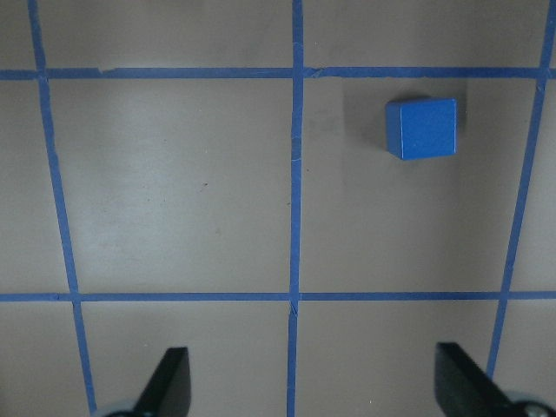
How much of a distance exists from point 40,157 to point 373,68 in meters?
0.341

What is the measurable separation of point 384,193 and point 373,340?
0.176m

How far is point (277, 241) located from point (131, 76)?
218 mm

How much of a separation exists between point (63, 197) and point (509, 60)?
0.463 m

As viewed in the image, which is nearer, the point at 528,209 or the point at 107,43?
the point at 107,43

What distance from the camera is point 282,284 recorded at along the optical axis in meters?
0.448

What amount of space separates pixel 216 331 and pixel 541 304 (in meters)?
0.373

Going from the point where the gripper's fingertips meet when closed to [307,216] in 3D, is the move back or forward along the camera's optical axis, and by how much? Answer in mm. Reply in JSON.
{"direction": "forward", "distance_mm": 267}

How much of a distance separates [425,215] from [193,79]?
0.274 metres

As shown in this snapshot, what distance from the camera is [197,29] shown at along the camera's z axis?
1.230ft

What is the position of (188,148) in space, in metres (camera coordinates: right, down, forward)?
(-0.091, -0.061, 0.405)

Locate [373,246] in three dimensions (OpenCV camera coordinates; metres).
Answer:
(0.102, 0.041, 0.437)

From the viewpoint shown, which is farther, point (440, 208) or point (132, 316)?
point (132, 316)

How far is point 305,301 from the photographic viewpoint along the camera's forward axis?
45.5 cm

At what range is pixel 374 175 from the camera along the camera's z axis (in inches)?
16.33

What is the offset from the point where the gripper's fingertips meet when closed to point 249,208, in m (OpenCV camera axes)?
(-0.043, -0.058, 0.263)

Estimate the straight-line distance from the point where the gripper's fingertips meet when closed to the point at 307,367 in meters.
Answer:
0.346

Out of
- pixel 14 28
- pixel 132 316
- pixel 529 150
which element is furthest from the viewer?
pixel 132 316

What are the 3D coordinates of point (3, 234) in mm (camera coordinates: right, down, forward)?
(-295, 28, 429)

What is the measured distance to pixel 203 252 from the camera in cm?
43.7

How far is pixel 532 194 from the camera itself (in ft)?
1.385

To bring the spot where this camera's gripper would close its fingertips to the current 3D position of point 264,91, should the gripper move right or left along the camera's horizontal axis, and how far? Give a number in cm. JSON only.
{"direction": "left", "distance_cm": 2.7}

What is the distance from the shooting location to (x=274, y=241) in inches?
17.09

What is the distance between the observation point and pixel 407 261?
1.451 feet

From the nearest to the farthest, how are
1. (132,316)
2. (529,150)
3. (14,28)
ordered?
(14,28) → (529,150) → (132,316)

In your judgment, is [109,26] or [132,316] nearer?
[109,26]

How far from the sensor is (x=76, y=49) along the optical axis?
379 mm
